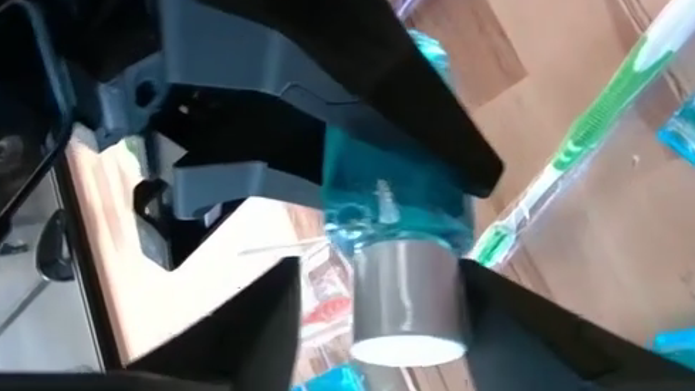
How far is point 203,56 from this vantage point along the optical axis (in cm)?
8.8

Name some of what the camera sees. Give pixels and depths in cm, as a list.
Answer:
- white cap (410, 309): 8.8 cm

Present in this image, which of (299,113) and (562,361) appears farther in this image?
(299,113)

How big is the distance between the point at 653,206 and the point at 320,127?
0.489 feet

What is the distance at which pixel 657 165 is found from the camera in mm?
188

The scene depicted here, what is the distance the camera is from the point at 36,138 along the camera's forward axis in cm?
10.7

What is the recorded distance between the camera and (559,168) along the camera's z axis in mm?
209

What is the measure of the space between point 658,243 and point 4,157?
0.224 meters

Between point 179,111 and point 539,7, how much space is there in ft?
0.568

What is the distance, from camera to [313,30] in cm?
8.7

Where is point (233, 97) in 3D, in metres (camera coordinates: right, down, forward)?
(-0.031, -0.027, 0.125)

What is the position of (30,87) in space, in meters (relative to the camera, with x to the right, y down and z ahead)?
(-0.072, -0.025, 0.102)

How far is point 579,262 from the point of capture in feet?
0.684

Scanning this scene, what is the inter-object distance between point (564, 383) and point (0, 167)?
0.388 feet

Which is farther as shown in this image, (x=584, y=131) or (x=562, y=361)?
(x=584, y=131)

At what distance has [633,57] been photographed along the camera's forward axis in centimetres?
18.9

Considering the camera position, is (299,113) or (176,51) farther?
(299,113)

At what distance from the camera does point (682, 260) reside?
18.4 centimetres
